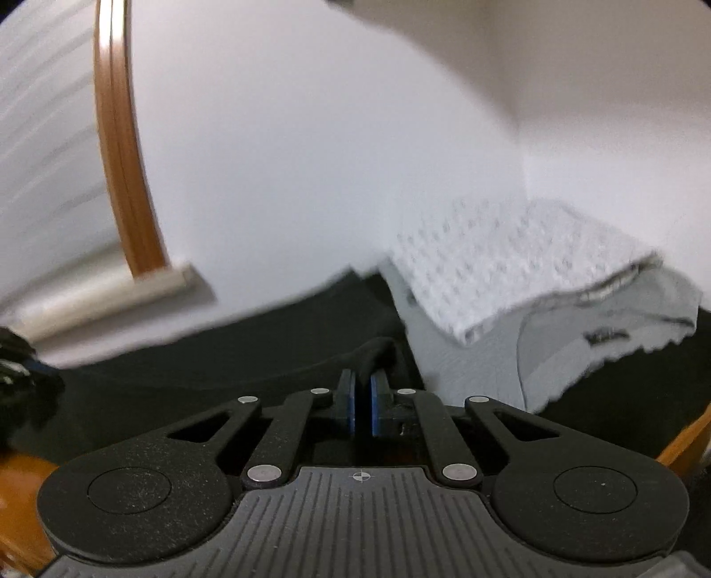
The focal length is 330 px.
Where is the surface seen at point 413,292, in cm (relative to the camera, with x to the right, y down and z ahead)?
(5.5, -0.9, 38.7)

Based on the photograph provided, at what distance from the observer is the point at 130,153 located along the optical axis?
1.281 ft

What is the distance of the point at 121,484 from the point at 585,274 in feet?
1.265

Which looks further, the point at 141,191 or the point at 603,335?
the point at 141,191

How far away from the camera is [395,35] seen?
403mm

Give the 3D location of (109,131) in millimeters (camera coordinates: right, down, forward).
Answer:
(-415, -273, 365)

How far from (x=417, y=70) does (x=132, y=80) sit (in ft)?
1.506

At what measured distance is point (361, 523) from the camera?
0.141ft

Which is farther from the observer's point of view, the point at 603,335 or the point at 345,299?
the point at 345,299

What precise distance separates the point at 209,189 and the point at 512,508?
0.512 meters

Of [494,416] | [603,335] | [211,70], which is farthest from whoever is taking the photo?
[211,70]

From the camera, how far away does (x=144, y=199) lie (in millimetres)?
424

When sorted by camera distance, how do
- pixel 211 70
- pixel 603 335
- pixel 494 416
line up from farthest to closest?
pixel 211 70 → pixel 603 335 → pixel 494 416

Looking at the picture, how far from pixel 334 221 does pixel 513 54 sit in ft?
1.436

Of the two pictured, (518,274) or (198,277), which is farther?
(198,277)

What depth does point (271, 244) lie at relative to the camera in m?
0.488

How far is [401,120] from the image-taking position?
1.491 feet

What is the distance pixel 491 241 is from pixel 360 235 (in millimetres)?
202

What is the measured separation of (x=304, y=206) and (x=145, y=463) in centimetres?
46.3

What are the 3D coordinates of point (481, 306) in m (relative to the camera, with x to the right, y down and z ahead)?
(0.109, 0.006, 0.303)

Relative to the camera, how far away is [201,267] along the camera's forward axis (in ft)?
1.580

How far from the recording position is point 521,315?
0.281 meters

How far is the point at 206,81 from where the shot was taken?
36.7cm
